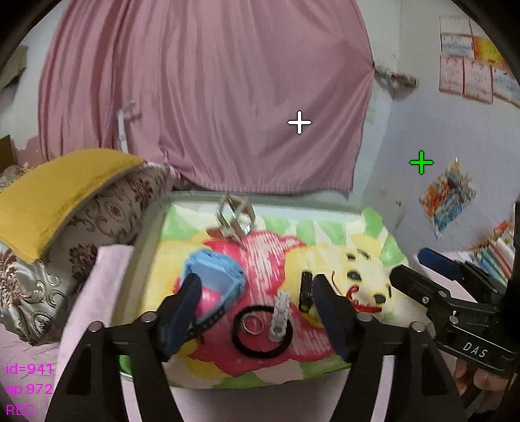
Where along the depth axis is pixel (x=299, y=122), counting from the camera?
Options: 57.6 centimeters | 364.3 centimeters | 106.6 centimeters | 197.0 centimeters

106.6 centimeters

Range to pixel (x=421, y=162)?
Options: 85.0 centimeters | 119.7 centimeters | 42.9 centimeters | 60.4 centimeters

85.0 centimeters

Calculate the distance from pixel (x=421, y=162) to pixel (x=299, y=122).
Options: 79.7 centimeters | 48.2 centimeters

79.7 centimeters

